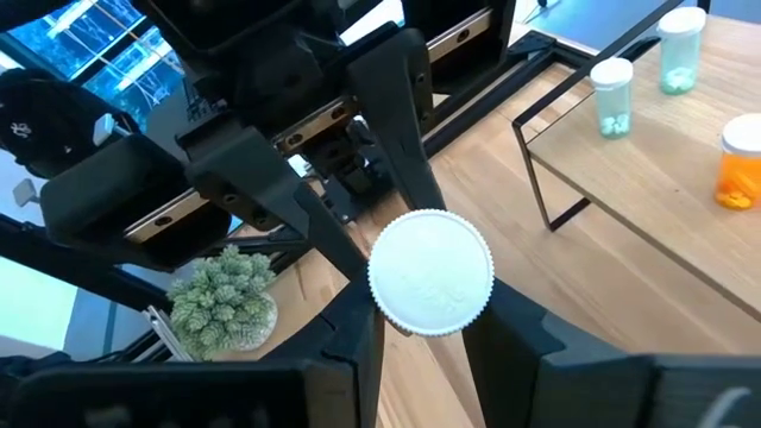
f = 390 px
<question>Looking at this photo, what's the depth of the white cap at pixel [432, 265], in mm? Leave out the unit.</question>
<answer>79</answer>
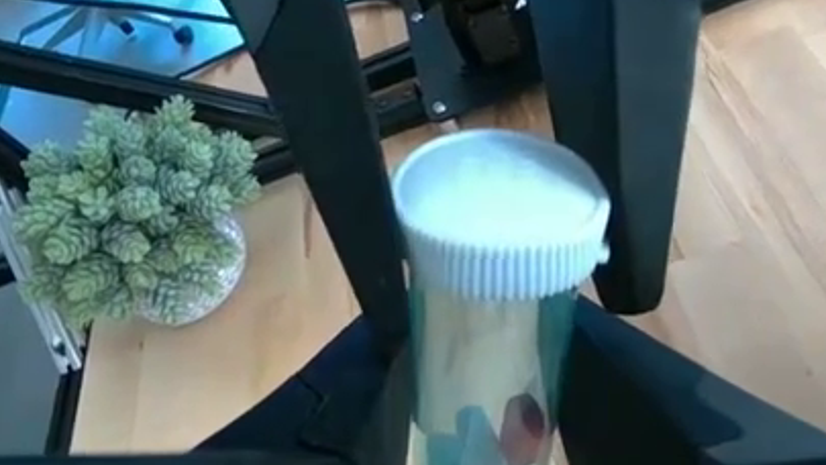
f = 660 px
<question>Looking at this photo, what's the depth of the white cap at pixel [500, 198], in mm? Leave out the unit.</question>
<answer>80</answer>
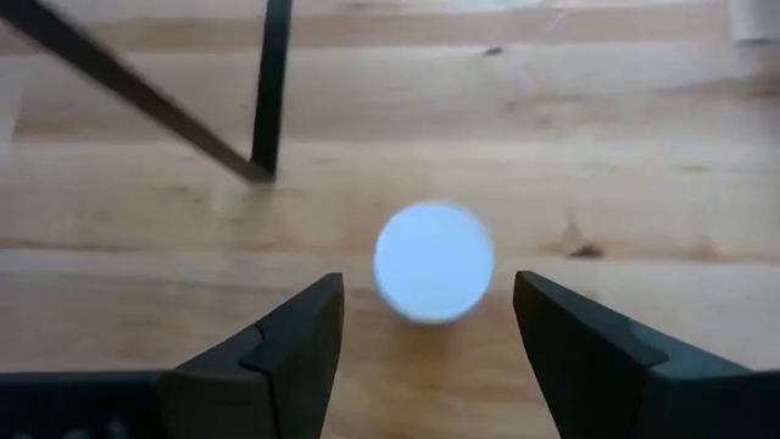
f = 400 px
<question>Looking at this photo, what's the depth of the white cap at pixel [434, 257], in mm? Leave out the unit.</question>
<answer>86</answer>
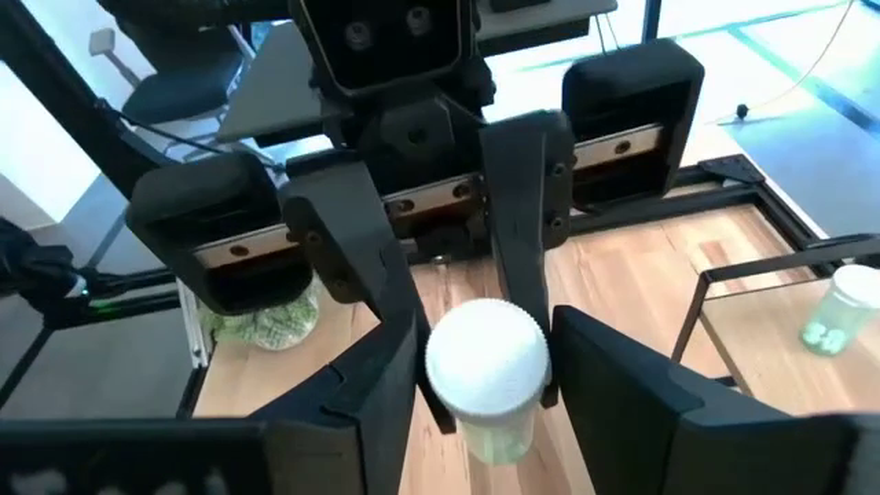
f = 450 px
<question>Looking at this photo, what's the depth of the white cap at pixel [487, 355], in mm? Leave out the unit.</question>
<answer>94</answer>
